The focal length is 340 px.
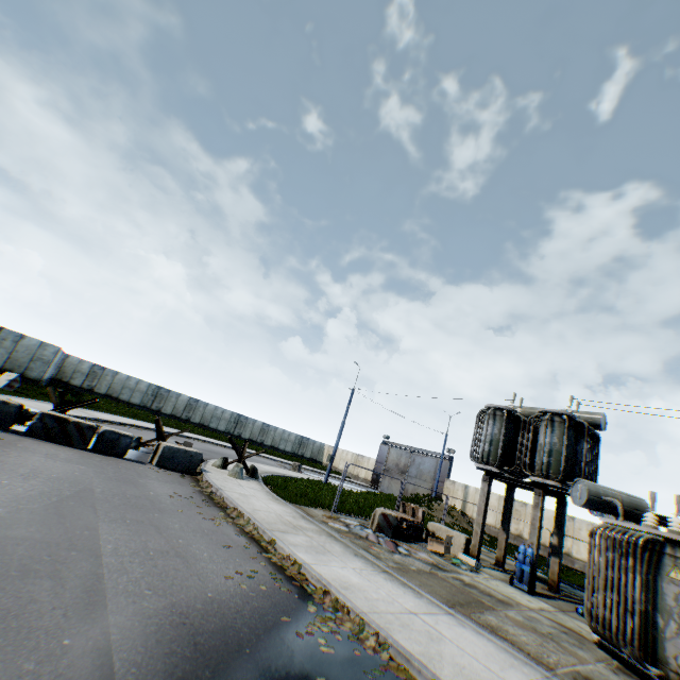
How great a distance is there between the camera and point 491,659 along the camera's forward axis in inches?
223

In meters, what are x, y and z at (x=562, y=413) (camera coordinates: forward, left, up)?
(13.70, -8.97, -2.97)

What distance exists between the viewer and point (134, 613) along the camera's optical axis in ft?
13.6

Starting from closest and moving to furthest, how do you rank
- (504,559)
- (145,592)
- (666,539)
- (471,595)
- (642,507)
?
1. (145,592)
2. (666,539)
3. (471,595)
4. (642,507)
5. (504,559)

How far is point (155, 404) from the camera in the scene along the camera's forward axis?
135ft

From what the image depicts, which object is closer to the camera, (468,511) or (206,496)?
(206,496)

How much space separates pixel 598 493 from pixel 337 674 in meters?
9.38

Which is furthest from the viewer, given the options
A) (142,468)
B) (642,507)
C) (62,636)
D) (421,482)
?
(421,482)

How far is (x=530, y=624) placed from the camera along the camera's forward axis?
8312mm

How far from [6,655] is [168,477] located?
9658 millimetres

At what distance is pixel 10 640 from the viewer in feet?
10.5

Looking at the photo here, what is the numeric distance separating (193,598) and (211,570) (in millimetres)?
1151

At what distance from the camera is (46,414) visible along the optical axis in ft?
37.7

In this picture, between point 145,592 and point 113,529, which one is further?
point 113,529

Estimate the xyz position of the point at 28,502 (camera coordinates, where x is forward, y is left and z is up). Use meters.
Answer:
(6.27, 5.75, -2.99)

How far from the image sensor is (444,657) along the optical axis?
5215mm

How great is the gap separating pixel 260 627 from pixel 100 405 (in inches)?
1172

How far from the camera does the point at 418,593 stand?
7.79 meters

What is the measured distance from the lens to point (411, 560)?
10.8m

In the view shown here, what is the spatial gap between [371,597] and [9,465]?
8579mm

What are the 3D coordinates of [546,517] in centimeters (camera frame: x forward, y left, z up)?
(2883, -1752, -1509)

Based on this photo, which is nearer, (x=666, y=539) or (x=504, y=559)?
(x=666, y=539)

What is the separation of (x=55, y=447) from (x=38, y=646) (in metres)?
9.87
